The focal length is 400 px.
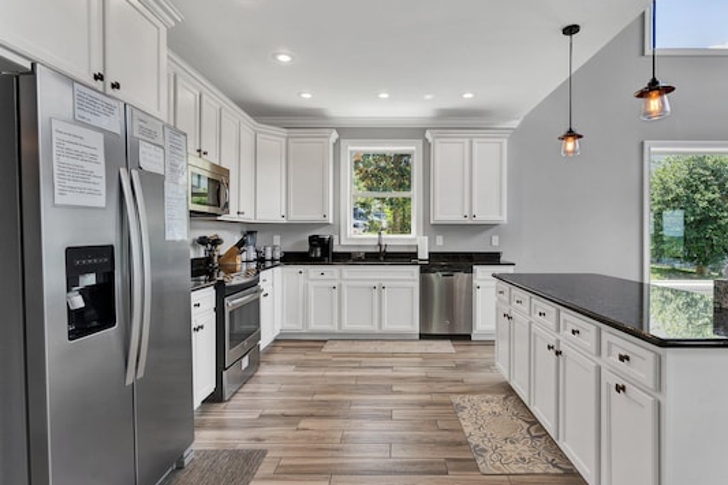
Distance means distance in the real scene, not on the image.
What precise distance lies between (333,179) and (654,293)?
12.7ft

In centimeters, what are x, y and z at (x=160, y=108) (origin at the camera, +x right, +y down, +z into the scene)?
(-110, -73, 226)

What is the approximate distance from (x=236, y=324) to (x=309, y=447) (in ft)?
4.00

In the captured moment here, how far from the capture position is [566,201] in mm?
4985

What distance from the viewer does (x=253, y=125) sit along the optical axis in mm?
4618

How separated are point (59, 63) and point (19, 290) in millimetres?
874

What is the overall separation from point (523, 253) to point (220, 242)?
3.62 meters

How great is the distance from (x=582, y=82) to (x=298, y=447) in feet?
17.1

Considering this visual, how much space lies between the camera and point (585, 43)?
9.17ft

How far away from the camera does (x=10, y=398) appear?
1357mm

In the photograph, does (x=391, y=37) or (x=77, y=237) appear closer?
(x=77, y=237)

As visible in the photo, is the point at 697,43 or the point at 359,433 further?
the point at 697,43

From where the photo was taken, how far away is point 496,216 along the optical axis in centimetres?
471

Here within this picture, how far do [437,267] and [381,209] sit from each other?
1.18 metres

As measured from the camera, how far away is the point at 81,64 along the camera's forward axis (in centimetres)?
172

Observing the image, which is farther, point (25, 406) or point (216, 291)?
point (216, 291)

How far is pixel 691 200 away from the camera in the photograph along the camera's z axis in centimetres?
493

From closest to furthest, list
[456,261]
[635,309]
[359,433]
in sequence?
1. [635,309]
2. [359,433]
3. [456,261]

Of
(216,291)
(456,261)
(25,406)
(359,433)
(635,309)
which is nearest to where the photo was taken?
(25,406)

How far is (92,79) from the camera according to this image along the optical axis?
1.78 metres

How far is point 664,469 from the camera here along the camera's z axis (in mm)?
1244

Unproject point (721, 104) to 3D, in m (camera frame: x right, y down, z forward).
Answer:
(4.62, -1.78, 4.82)

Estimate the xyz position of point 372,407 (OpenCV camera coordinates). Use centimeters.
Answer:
(7, 117, 286)
